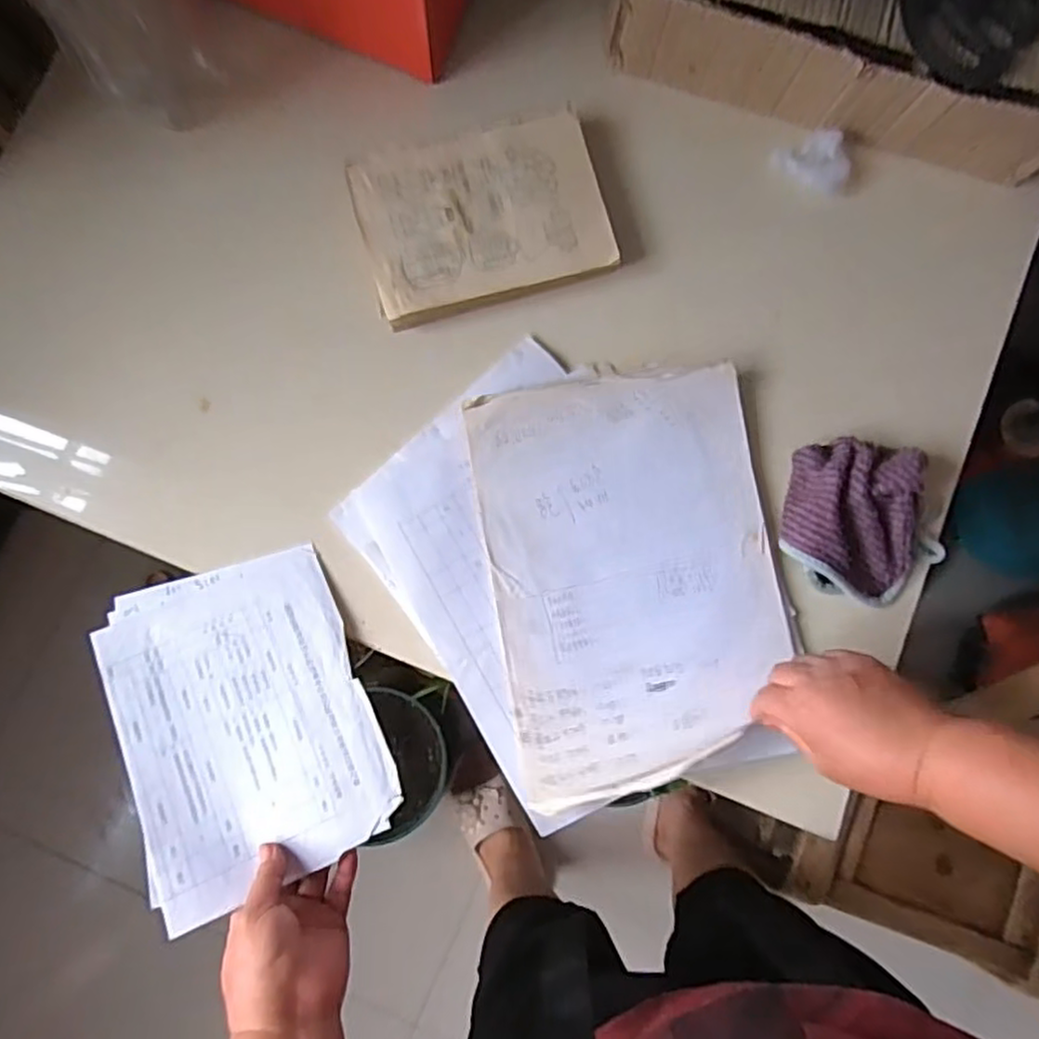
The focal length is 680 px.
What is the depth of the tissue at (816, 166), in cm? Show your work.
Endpoints: (770, 162), (852, 162)
Actual size ≈ 6.5 cm
Size in the image = 852 − 770 = 82 px
Distance from the camera = focal length × actual size ÷ size in the image = 680 × 6.5 ÷ 82 = 53.9 cm
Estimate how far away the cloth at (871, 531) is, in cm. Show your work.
Endpoints: (863, 439), (864, 603)
Actual size ≈ 12.1 cm
Size in the image = √((864 − 863)² + (603 − 439)²) = 164 px
Distance from the camera = focal length × actual size ÷ size in the image = 680 × 12.1 ÷ 164 = 50.2 cm
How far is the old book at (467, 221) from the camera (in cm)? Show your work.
Endpoints: (365, 250), (599, 183)
Actual size ≈ 18.7 cm
Size in the image = √((599 − 365)² + (250 − 183)²) = 243 px
Distance from the camera = focal length × actual size ÷ size in the image = 680 × 18.7 ÷ 243 = 52.3 cm
